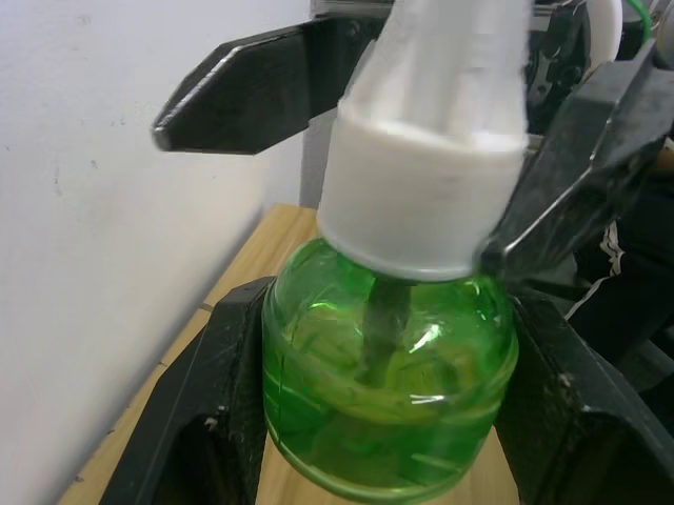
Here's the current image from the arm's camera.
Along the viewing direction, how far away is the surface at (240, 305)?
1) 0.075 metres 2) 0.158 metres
1) 0.075 metres
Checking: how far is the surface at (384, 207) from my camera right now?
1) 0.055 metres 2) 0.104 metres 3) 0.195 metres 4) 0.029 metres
1) 0.055 metres
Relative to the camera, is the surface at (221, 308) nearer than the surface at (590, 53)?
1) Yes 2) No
1) Yes
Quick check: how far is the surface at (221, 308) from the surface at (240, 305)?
0.003 metres.
